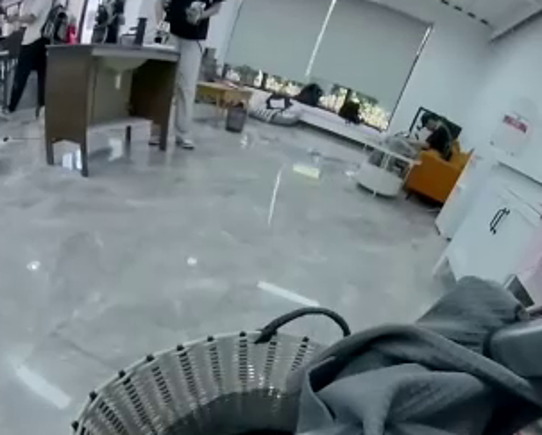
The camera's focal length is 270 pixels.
From where the picture was taken, the surface at (279, 136) is about 3.78m away.
The surface at (530, 213) appears at a camera distance of 0.69m.
The z-distance from the camera to the surface at (394, 92) is 4.18m.
Straight-line distance, the surface at (530, 213) to the surface at (220, 147): 2.50m.
From the viewpoint of this photo, the surface at (530, 127) is 1.48m away.
The surface at (253, 162) sits 2.50m from the camera.
As for the surface at (512, 151) and the surface at (220, 147), the farther away is the surface at (220, 147).
